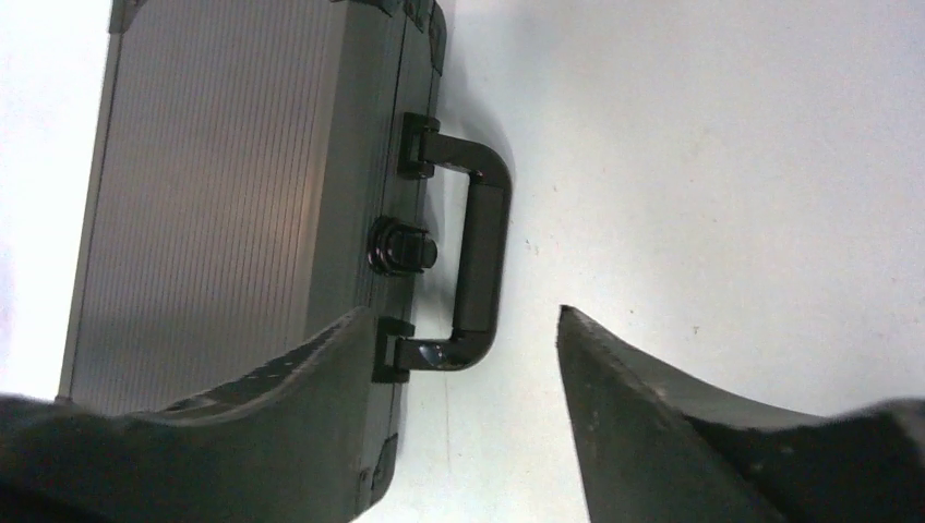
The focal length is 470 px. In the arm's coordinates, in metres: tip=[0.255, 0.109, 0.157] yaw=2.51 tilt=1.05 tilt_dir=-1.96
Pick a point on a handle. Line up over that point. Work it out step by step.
Handle: pixel (432, 149)
Spot straight below the gripper: (560, 318)
Error right in the picture ≈ -0.062 m
Error up in the picture ≈ 0.098 m
Picture right, in the arm's axes = (cos(yaw), sin(yaw)) = (cos(2.51), sin(2.51)) = (-0.807, 0.590)
Picture up, in the arm's axes = (-sin(yaw), cos(yaw)) = (-0.590, -0.807)
Move = error right · picture right + error up · picture up = -0.062 · (-0.807, 0.590) + 0.098 · (-0.590, -0.807) = (-0.008, -0.116) m
Target = tip + move = (0.255, 0.109) + (-0.008, -0.116) = (0.247, -0.007) m
Distance to move = √((-0.008)² + (-0.116)²) = 0.116 m
Already lined up (within 0.02 m)? 0.116 ≥ 0.02, so no
